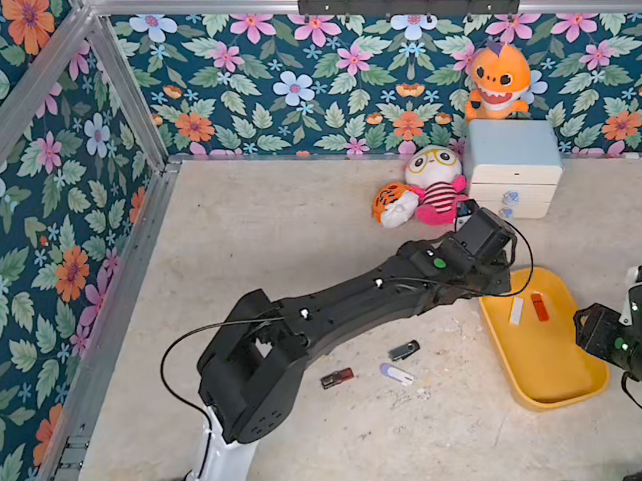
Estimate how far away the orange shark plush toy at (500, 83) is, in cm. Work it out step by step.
True size ≈ 10.6 cm
Endpoints: (471, 83), (528, 83)
Apparent size = 528 − 471 = 57 px
Focal length ≈ 520 px
Depth = focal length × true size / apparent size = 520 × 10.6 / 57 = 96.7 cm
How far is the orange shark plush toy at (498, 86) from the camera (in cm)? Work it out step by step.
True size ≈ 13.7 cm
Endpoints: (498, 52), (498, 120)
Apparent size = 120 − 52 = 68 px
Depth = focal length × true size / apparent size = 520 × 13.7 / 68 = 104.8 cm
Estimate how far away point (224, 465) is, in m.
0.56
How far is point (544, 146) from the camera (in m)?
1.04
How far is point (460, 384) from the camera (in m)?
0.89
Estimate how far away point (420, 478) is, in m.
0.80
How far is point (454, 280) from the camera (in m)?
0.63
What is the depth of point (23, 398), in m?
0.82
